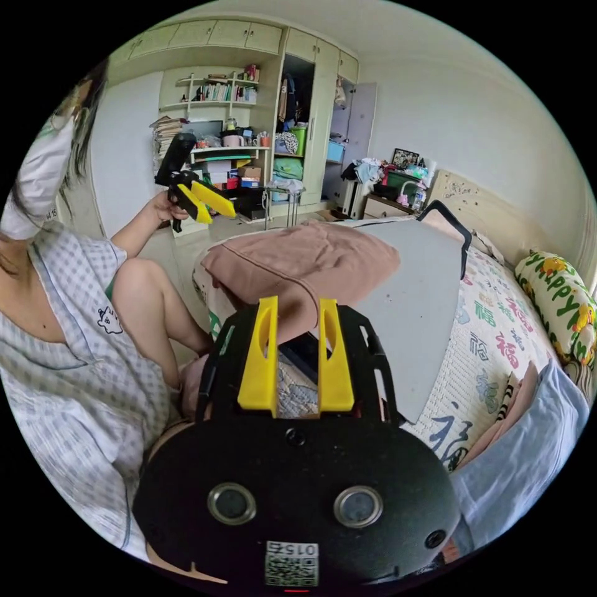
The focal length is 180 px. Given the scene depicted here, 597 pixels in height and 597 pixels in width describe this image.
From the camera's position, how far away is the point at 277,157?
6.145ft

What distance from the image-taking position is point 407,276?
0.44 meters

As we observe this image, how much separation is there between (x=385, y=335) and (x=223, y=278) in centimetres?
31.9

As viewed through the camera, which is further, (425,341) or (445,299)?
(445,299)

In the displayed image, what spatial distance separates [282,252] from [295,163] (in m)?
2.38

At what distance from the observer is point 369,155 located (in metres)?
1.96

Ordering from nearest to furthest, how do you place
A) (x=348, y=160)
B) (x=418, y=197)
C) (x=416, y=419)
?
(x=416, y=419)
(x=418, y=197)
(x=348, y=160)

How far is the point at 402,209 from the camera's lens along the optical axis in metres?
1.54

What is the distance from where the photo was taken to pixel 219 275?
0.34 meters

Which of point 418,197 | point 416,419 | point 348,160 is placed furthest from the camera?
point 348,160

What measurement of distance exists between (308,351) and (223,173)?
2.52m

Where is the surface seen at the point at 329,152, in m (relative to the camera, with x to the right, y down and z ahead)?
(0.463, -2.260, 2.068)

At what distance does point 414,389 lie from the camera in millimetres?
205

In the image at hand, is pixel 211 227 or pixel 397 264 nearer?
pixel 397 264

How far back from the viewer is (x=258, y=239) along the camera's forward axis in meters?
0.43

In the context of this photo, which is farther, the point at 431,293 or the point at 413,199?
the point at 413,199

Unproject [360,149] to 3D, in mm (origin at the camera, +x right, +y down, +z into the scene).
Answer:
(942, -2320, 1987)

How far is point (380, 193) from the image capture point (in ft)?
5.71

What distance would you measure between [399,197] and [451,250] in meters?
1.22

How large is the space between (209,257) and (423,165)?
8.394 ft

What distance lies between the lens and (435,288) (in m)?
0.42

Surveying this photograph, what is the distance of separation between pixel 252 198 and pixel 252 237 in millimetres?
1901

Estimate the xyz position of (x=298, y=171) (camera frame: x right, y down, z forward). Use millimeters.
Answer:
(-6, -1789, 2045)
